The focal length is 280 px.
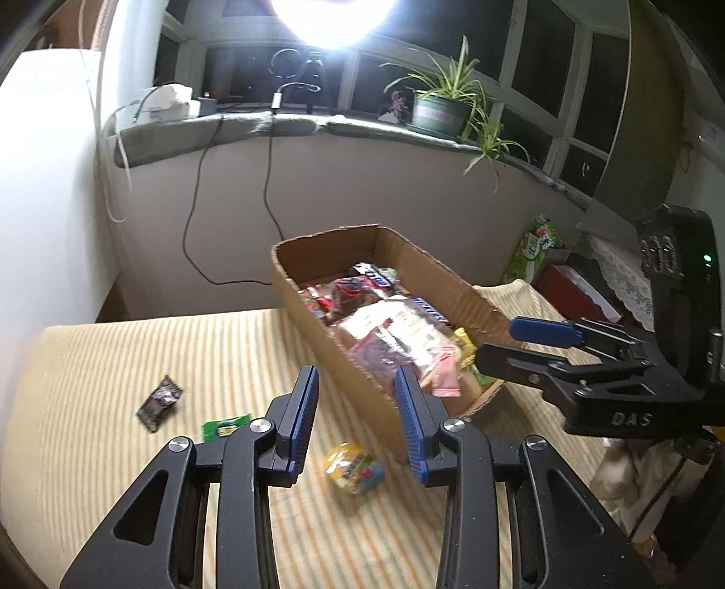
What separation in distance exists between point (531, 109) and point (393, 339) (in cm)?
189.1

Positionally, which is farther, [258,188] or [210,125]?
[258,188]

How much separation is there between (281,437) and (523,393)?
0.29 meters

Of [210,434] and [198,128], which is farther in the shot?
[198,128]

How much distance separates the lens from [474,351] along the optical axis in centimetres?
27.8

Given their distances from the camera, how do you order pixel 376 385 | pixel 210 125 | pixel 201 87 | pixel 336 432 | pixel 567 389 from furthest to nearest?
pixel 201 87 > pixel 210 125 > pixel 336 432 > pixel 376 385 > pixel 567 389

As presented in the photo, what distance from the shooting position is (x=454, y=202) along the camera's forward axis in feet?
2.14

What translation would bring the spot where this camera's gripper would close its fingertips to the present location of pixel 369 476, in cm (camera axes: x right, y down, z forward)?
(0.9, 9.1, 4.2)

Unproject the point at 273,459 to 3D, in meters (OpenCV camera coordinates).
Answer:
(-0.024, 0.045, 0.068)

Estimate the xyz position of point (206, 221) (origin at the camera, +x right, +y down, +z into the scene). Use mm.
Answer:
(-297, -158, 480)

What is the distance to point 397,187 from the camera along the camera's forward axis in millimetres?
583

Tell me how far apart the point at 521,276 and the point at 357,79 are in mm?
1069

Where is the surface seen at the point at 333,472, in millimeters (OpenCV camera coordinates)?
(-17, 121, 170)

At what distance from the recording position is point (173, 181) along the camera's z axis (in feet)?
1.34

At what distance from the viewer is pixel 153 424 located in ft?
0.56

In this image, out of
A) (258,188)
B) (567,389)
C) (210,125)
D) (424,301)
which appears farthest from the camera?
(258,188)

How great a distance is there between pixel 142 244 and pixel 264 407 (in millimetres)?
491

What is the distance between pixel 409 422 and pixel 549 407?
27.3 cm

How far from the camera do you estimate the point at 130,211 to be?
0.40 m

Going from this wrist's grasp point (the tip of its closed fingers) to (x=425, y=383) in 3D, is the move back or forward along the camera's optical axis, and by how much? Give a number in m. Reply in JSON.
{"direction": "forward", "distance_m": 0.071}

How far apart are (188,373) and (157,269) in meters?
0.42

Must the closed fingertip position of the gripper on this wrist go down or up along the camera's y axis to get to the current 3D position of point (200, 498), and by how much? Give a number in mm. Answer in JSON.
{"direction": "down", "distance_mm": 23}

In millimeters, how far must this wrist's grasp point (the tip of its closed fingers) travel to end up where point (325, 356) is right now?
119

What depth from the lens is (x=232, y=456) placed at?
0.06m

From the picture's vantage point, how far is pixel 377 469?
0.588 feet

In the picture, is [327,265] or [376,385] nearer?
[376,385]

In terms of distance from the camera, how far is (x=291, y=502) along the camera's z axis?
0.16 meters
